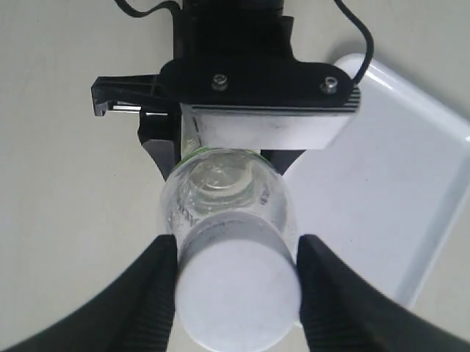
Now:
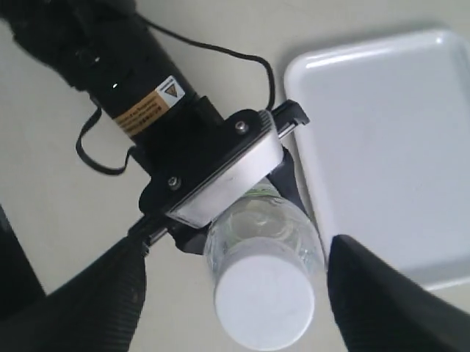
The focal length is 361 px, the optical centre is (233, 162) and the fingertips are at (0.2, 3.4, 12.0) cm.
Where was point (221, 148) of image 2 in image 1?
[293, 88]
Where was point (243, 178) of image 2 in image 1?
[285, 136]
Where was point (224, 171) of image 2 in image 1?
[281, 114]
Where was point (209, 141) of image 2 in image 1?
[284, 71]
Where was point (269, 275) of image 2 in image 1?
[258, 268]
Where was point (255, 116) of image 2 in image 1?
[348, 85]
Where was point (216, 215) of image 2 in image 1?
[225, 148]
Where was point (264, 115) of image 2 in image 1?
[356, 91]
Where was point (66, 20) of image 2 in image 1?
out of view
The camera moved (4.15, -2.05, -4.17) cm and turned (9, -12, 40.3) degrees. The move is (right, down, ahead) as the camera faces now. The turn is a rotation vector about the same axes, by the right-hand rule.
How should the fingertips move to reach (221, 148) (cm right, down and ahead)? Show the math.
In image 1: (293, 88)
Lens distortion: small
Corrected for the turn = (293, 88) rotated by (-9, 12, -40.3) degrees = (320, 92)
Shift in x = 320 - 221 = 99 px
Pixels from centre = 320 - 233 = 87 px
Depth = (focal length * move right - pixels from centre * move ahead) / shift = (361 * 4.15 - 87 * (-4.17)) / 99 = (1498.15 - (-362.79)) / 99 = 1860.94 / 99 = 18.8 cm
Right of the camera = (x - centre x) * depth / focal length = (221 - 233) * 18.8 / 361 = -0.6 cm
Down from the camera = (y - centre y) * depth / focal length = (148 - 162) * 18.8 / 361 = -0.7 cm
Offset = (right, down, depth) - fingertips = (-0.6, -0.7, 18.8) - (0.2, 3.4, 12.0) = (-0.8, -4.1, 6.8) cm
Between the fingers? no
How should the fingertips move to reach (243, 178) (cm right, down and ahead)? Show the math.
In image 1: (285, 136)
Lens distortion: small
Corrected for the turn = (285, 136) rotated by (-9, 12, -40.3) degrees = (347, 133)
Shift in x = 347 - 243 = 104 px
Pixels from centre = 347 - 233 = 114 px
Depth = (focal length * move right - pixels from centre * move ahead) / shift = (361 * 4.15 - 114 * (-4.17)) / 104 = (1498.15 - (-475.38)) / 104 = 1973.53 / 104 = 19.0 cm
Right of the camera = (x - centre x) * depth / focal length = (243 - 233) * 19.0 / 361 = 0.5 cm
Down from the camera = (y - centre y) * depth / focal length = (178 - 162) * 19.0 / 361 = 0.8 cm
Offset = (right, down, depth) - fingertips = (0.5, 0.8, 19.0) - (0.2, 3.4, 12.0) = (0.3, -2.6, 7.0) cm
Between the fingers? no
